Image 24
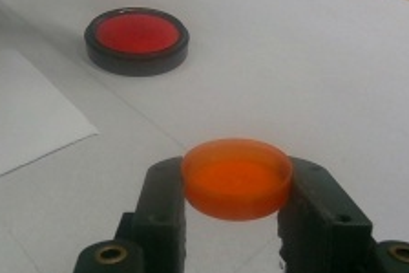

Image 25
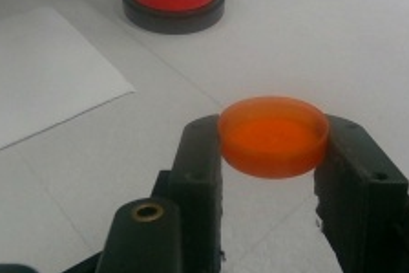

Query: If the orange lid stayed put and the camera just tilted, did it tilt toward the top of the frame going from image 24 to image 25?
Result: no
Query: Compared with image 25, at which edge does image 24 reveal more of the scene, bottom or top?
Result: top
